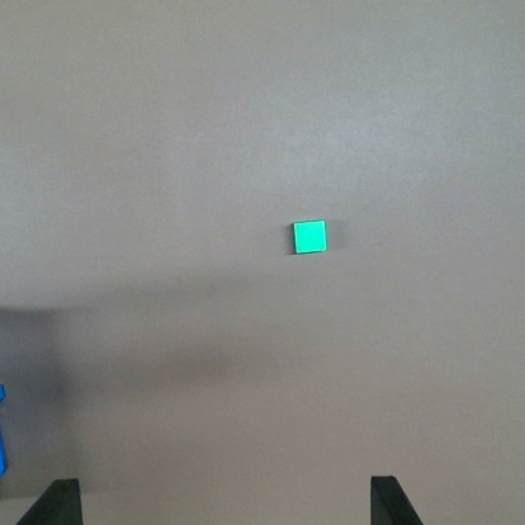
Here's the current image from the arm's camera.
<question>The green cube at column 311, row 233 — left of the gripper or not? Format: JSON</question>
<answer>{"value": false}</answer>
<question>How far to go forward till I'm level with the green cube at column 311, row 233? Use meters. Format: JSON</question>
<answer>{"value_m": 0.426}</answer>
